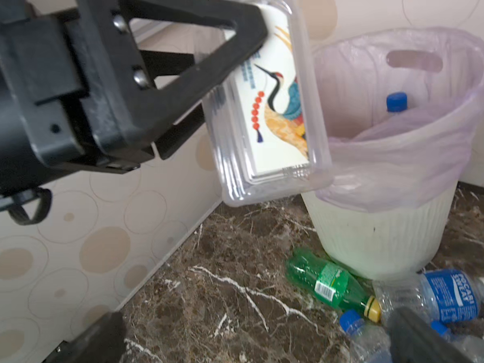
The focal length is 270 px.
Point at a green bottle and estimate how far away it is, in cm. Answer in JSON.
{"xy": [312, 273], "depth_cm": 44.9}
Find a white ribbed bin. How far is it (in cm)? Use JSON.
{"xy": [385, 244], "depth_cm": 38.4}
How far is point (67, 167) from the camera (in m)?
0.104
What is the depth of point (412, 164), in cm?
27.4
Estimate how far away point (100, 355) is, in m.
0.081
